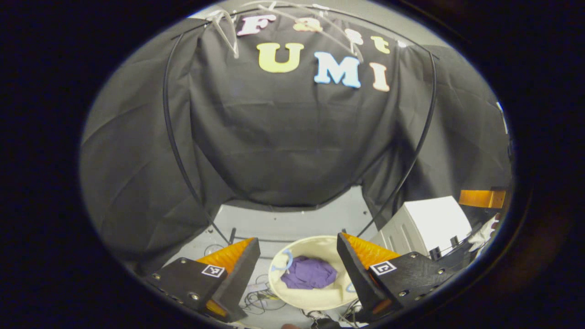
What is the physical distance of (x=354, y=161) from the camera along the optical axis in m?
1.174

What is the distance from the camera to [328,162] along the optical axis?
111.1 cm

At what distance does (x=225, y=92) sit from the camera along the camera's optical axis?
773mm

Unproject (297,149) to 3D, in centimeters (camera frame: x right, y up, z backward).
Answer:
(2.8, 14.0, -103.0)

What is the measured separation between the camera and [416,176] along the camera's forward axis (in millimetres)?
815

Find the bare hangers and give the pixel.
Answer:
(229,29)

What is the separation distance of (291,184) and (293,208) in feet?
0.721

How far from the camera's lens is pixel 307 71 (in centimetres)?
79.7

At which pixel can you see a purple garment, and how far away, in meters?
[308,273], 0.596 meters

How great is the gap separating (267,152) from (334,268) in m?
0.973

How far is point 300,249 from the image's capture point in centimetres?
63.9

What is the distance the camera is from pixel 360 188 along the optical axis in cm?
139.8

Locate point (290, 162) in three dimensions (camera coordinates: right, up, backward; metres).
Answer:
(-0.021, 0.033, -1.064)

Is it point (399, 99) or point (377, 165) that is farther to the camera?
point (377, 165)

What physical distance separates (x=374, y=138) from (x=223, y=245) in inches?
60.96

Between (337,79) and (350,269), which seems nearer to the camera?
(350,269)

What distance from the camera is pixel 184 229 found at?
2.443ft

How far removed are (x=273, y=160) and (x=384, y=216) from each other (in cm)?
116.3

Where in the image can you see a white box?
(427,223)

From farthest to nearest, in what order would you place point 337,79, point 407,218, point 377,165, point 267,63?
1. point 377,165
2. point 337,79
3. point 267,63
4. point 407,218

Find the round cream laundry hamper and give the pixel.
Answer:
(315, 300)
